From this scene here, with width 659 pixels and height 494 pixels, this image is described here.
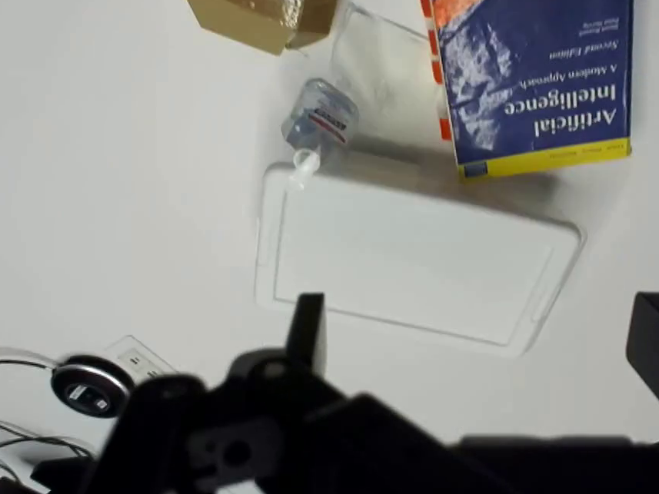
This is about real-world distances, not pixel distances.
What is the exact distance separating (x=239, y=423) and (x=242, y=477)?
0.53 inches

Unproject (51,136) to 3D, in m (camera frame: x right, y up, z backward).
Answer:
(-0.344, 0.138, -0.731)

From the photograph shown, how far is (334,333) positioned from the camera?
85.2 centimetres

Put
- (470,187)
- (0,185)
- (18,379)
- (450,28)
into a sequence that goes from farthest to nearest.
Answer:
(18,379)
(0,185)
(470,187)
(450,28)

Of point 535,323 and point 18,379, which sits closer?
point 535,323

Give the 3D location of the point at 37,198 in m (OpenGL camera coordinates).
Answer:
(-0.393, 0.065, -0.793)

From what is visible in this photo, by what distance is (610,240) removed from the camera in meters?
0.68

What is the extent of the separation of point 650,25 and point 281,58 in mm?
377

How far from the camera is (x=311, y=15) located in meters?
0.54

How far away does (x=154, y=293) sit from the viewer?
2.837ft

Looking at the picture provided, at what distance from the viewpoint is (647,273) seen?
27.47 inches

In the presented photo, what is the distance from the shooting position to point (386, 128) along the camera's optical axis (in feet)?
2.13

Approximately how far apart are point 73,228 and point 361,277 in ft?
1.43

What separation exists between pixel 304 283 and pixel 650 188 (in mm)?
414

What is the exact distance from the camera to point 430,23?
56.6 centimetres

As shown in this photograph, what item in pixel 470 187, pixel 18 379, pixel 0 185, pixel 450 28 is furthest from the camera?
pixel 18 379

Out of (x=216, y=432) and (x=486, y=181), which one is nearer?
(x=216, y=432)

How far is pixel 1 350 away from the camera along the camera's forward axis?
1.00 metres

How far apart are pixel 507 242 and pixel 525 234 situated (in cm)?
2.0

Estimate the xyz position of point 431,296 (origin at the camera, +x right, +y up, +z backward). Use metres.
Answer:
(0.116, -0.057, -0.638)

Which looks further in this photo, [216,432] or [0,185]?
[0,185]

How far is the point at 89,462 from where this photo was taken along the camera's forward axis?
1180 mm

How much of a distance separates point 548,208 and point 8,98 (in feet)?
2.16
